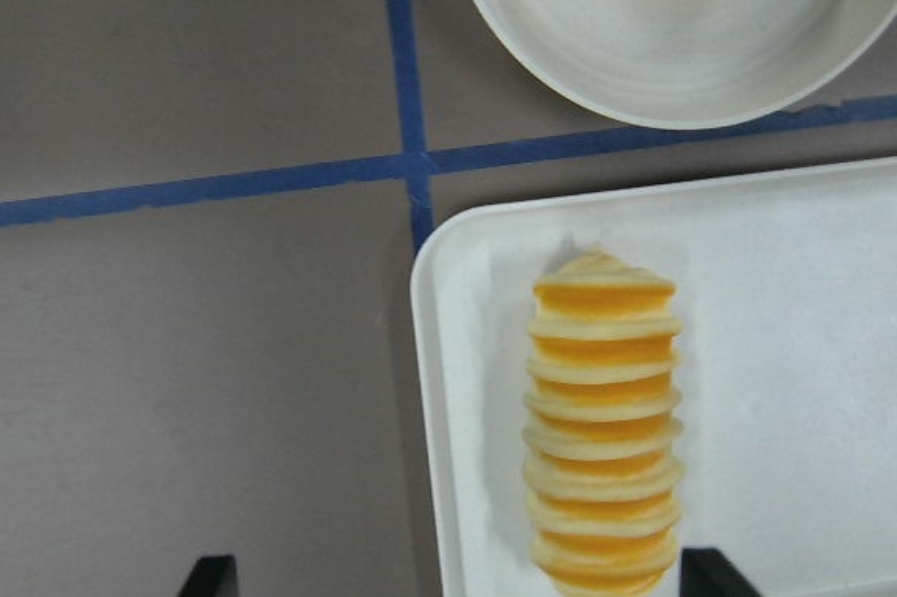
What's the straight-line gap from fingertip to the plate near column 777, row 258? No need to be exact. 9 inches
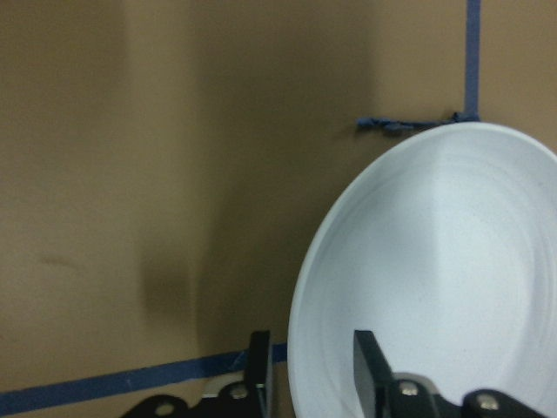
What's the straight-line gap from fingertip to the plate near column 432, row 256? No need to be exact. 4 inches
